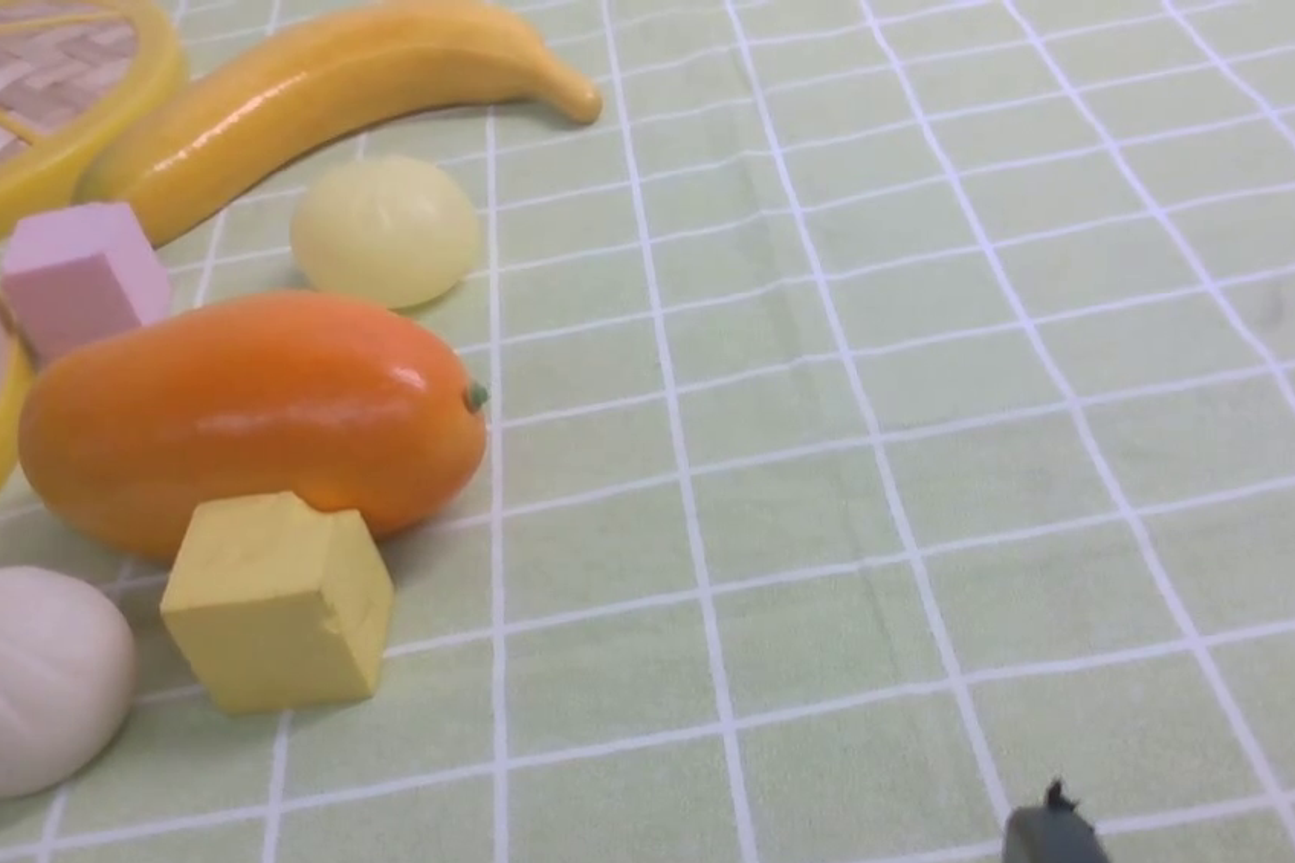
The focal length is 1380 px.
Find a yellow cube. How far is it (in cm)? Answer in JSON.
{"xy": [281, 585], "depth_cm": 30.0}
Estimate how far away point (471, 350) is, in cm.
41.4
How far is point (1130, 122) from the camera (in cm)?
43.2
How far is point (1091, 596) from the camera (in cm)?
30.4
